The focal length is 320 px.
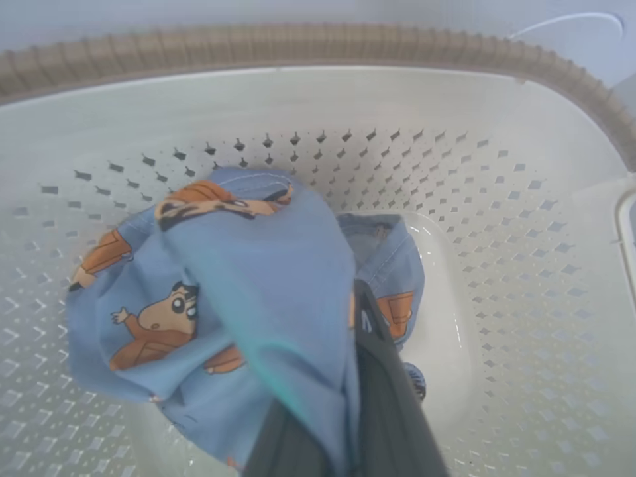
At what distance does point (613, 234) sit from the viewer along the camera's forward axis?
13.0 centimetres

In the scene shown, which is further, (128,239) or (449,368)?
(449,368)

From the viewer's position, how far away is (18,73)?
93 mm

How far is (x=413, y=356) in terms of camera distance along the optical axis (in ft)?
0.748

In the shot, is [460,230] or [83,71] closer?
[83,71]

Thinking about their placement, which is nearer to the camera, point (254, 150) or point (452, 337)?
point (254, 150)

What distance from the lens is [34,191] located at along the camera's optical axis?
0.449 feet

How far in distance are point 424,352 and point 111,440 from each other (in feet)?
0.667

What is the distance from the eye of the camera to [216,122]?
128 millimetres

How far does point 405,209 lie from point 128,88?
0.169m

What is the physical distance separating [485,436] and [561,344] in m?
0.082

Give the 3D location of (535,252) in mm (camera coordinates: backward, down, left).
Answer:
(-167, 8, -119)

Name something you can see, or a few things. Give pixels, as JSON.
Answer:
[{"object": "blue clothes", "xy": [249, 278]}]

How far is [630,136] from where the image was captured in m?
0.114

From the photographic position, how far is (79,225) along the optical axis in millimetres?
162

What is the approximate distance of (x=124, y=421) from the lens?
0.656 ft

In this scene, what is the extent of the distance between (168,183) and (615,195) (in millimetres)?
196

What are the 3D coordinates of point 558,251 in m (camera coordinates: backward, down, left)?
(-0.155, 0.006, -0.123)
